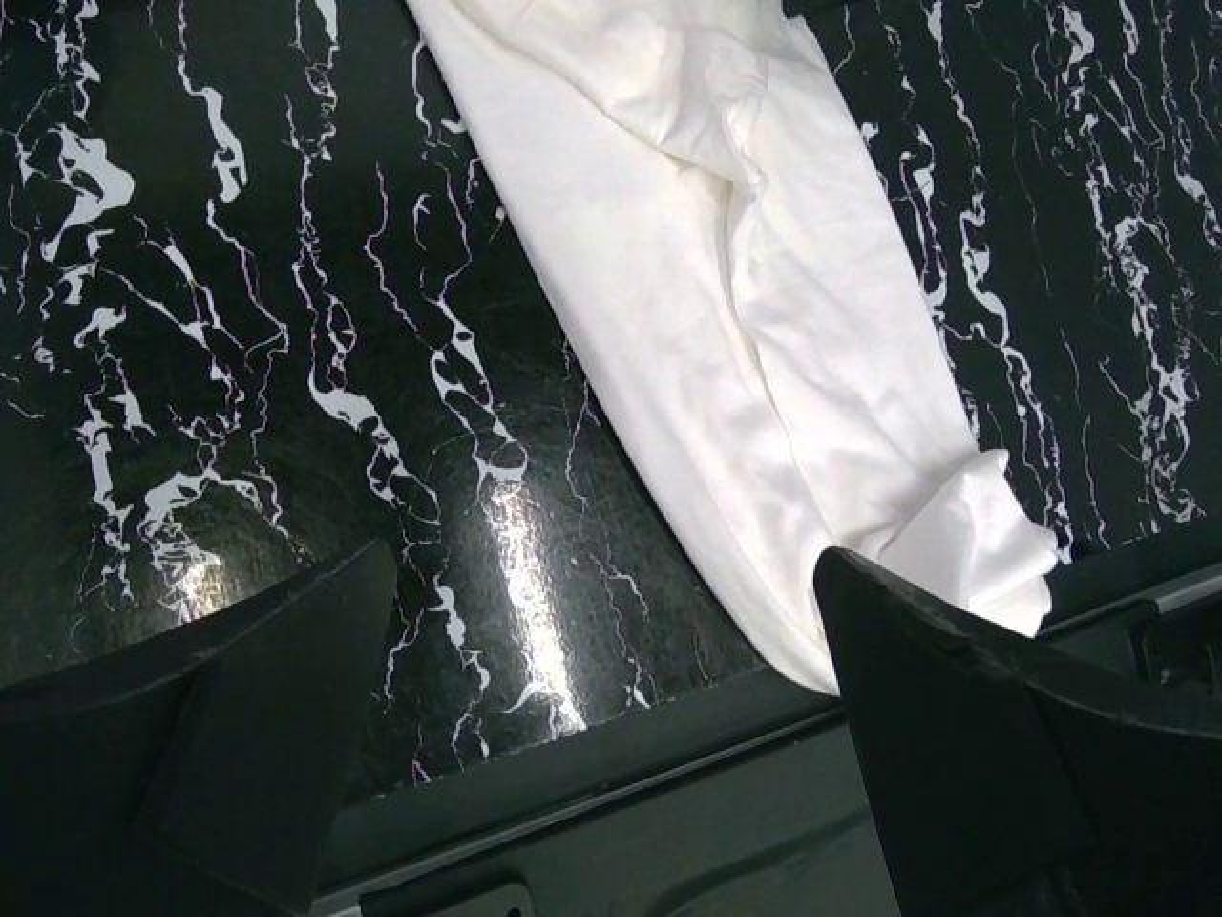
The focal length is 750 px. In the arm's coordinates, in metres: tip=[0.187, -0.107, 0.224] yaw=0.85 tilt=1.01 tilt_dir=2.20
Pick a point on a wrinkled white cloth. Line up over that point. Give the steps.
Wrinkled white cloth: pixel (673, 148)
Where the gripper would land: (460, 549)
Offset right in the picture ≈ 0.102 m
Offset up in the picture ≈ 0.212 m
Picture right, in the arm's axes = (cos(yaw), sin(yaw)) = (cos(0.85), sin(0.85)) = (0.660, 0.751)
Picture up, in the arm's axes = (-sin(yaw), cos(yaw)) = (-0.751, 0.660)
Move = offset right × picture right + offset up × picture up = 0.102 × (0.660, 0.751) + 0.212 × (-0.751, 0.660) = (-0.092, 0.217) m
New position = tip + move = (0.187, -0.107) + (-0.092, 0.217) = (0.095, 0.110) m
Length of the move = √((-0.092)² + 0.217²) = 0.236 m
Lined up already (within 0.02 m)? 0.236 ≥ 0.02, so no
